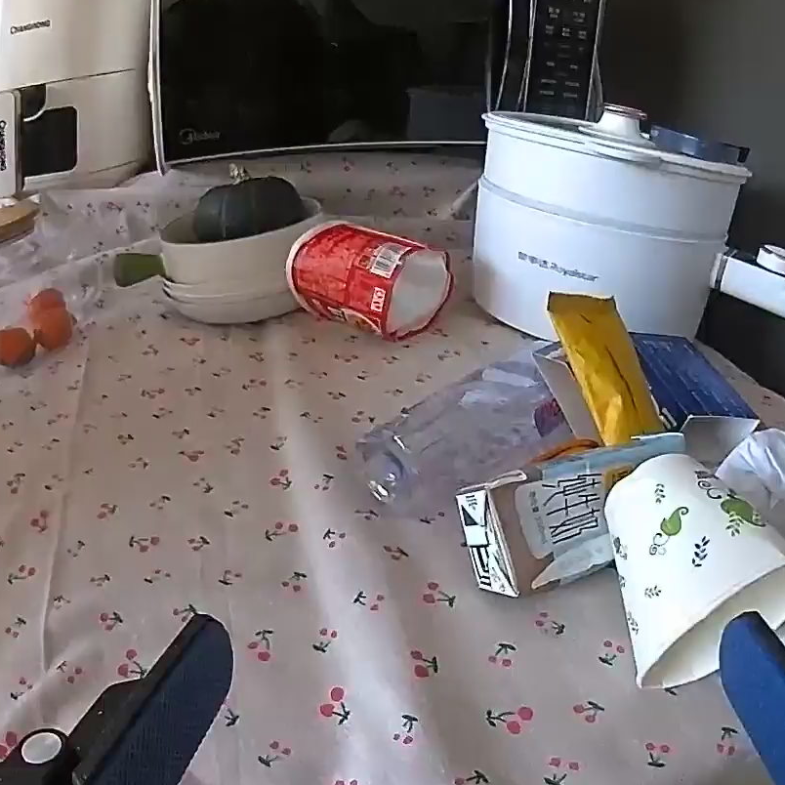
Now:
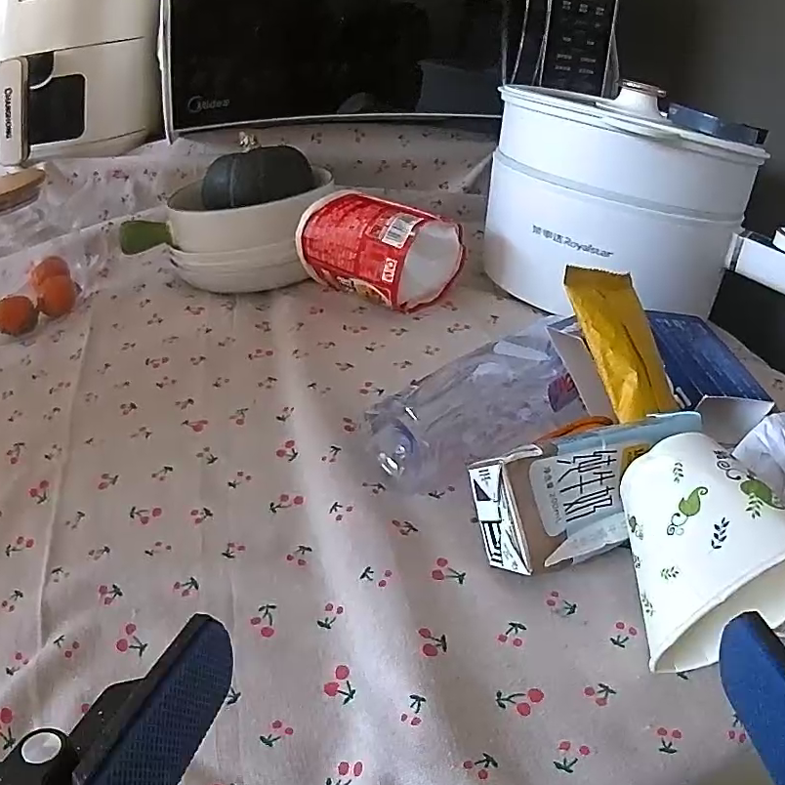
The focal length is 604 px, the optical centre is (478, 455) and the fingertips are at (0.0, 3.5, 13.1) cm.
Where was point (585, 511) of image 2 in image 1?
[571, 533]
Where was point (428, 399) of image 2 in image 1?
[418, 427]
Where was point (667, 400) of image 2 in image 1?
[652, 422]
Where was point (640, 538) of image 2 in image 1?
[624, 558]
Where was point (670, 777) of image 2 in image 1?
out of view
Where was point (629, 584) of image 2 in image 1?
[615, 603]
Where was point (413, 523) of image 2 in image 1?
[404, 548]
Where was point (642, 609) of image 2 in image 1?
[629, 628]
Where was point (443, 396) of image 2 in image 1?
[434, 423]
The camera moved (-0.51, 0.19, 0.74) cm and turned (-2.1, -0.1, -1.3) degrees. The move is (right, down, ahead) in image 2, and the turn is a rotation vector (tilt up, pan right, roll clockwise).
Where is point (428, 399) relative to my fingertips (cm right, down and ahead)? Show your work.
Match in image 1: (418, 427)
Lens distortion: too large to triangulate
Depth ~ 29.3 cm
Right of the camera = (x - centre x) * depth / focal length = (428 - 478) * 29.3 / 604 = -2.4 cm
Down from the camera = (y - centre y) * depth / focal length = (399 - 455) * 29.3 / 604 = -2.7 cm
Offset = (right, down, depth) - fingertips = (-2.4, -2.7, 29.3) - (0.0, 3.5, 13.1) = (-2.4, -6.2, 16.2) cm
Between the fingers? no
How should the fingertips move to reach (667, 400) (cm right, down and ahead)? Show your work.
Match in image 1: (652, 422)
Lens distortion: too large to triangulate
Depth ~ 33.9 cm
Right of the camera ~ 11.0 cm
Down from the camera ~ -3.2 cm
Offset = (right, down, depth) - fingertips = (11.0, -3.2, 33.9) - (0.0, 3.5, 13.1) = (11.0, -6.7, 20.8) cm
Between the fingers? no
